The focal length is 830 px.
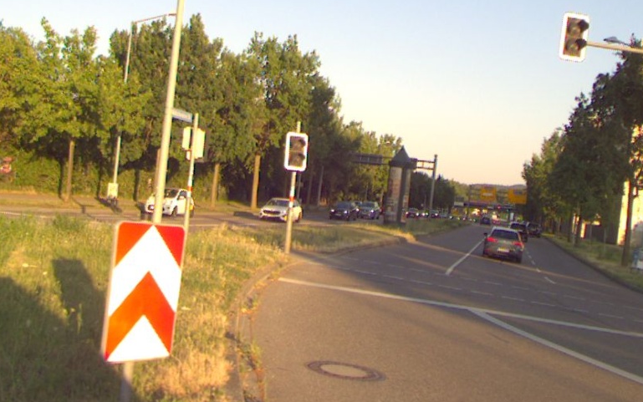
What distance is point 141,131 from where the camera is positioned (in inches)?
1822

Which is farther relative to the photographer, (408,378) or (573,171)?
(573,171)

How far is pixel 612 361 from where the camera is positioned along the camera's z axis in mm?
11161

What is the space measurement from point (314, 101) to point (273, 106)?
3.71 m

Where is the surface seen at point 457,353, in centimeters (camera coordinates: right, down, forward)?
(161, 175, 990)

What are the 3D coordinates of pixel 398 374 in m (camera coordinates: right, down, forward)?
(0.75, 1.63, 8.12)

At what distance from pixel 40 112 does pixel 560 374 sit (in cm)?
3215

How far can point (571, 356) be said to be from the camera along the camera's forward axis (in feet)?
36.2

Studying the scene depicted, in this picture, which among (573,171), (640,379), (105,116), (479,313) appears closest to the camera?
(640,379)

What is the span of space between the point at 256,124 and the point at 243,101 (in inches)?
158

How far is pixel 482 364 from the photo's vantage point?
932cm

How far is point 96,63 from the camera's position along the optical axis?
38.0 meters

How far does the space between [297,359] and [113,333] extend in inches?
75.9

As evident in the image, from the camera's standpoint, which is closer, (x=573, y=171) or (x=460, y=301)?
(x=460, y=301)

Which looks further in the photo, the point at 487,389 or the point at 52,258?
the point at 52,258

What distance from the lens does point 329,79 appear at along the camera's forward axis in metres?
66.0

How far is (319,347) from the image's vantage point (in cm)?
894

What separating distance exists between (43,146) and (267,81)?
22623 millimetres

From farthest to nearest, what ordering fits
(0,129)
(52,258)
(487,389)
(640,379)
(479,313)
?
1. (0,129)
2. (479,313)
3. (52,258)
4. (640,379)
5. (487,389)

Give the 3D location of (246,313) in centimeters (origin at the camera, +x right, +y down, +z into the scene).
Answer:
(-99, 143, 1073)

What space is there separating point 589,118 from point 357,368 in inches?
1508

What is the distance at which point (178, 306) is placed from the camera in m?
4.83

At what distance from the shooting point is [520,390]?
26.5ft
